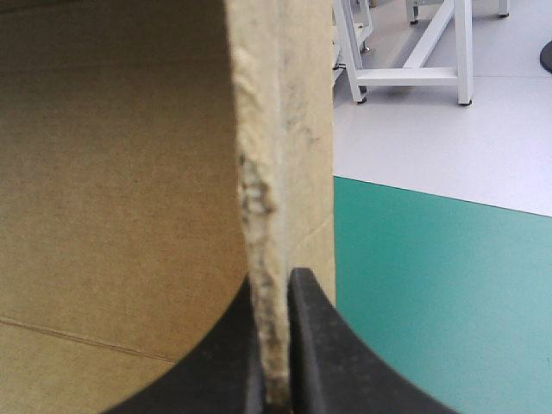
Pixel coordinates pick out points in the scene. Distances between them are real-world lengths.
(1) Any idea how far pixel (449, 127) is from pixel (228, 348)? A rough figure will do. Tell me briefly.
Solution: It's about 211 centimetres.
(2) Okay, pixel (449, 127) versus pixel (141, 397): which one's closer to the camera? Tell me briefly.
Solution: Pixel (141, 397) is nearer.
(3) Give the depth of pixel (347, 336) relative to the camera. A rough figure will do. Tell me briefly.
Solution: Roughly 8 centimetres.
